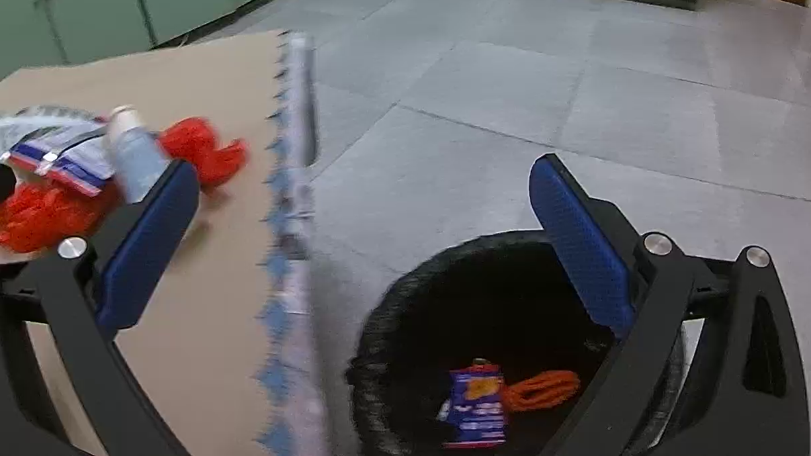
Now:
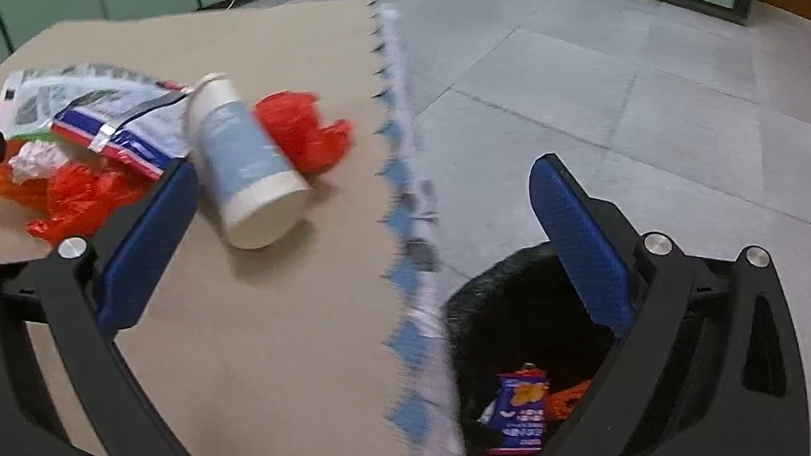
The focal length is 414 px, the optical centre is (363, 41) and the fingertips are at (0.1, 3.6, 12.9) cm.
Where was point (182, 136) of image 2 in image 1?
[107, 159]
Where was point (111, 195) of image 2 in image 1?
[53, 207]
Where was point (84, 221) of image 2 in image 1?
[34, 228]
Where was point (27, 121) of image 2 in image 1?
out of view
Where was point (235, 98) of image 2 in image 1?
[138, 124]
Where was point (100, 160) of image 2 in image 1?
[45, 181]
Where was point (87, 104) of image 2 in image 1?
[35, 138]
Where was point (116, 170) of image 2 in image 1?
[58, 188]
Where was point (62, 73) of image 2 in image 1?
[17, 115]
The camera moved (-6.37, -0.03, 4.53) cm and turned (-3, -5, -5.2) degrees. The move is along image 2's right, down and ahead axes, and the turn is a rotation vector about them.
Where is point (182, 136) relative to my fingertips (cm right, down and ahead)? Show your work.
Same point in image 1: (107, 159)
Lens distortion: too large to triangulate
Depth: about 24.3 cm
Right of the camera: about -11.7 cm
Down from the camera: about 6.1 cm
From the fingertips = (right, down, depth) - fingertips = (-11.7, 6.1, 24.3) - (0.1, 3.6, 12.9) = (-11.8, 2.5, 11.4) cm
Between the fingers? no
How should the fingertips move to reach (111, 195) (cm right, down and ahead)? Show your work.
Same point in image 1: (53, 207)
Lens distortion: too large to triangulate
Depth: about 17.7 cm
Right of the camera: about -13.3 cm
Down from the camera: about 8.1 cm
From the fingertips = (right, down, depth) - fingertips = (-13.3, 8.1, 17.7) - (0.1, 3.6, 12.9) = (-13.4, 4.5, 4.8) cm
Between the fingers? no
